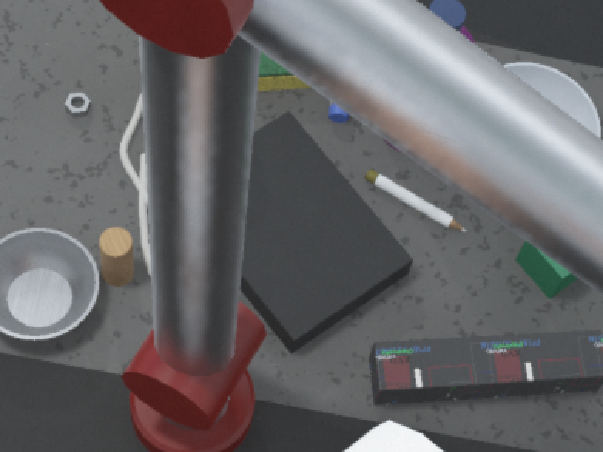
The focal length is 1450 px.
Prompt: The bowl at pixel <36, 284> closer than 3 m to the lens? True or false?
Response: true

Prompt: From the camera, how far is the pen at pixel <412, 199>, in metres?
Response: The estimated depth of the pen at pixel <412, 199> from the camera is 1.29 m.

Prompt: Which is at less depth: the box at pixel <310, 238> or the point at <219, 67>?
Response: Measured from the camera, the closer of the box at pixel <310, 238> and the point at <219, 67> is the point at <219, 67>.

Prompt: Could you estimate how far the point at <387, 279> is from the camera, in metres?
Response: Seen from the camera, the point at <387, 279> lies at a depth of 1.24 m.

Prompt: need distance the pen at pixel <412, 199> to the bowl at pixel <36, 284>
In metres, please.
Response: The estimated distance from the bowl at pixel <36, 284> to the pen at pixel <412, 199> is 0.33 m.

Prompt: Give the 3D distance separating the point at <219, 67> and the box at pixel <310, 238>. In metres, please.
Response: The box at pixel <310, 238> lies at a distance from the point at <219, 67> of about 0.57 m.

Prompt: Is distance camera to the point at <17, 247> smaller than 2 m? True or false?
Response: true

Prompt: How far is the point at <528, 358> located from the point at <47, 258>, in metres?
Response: A straight line from the point at <528, 358> to the point at <47, 258> would be 0.41 m long.

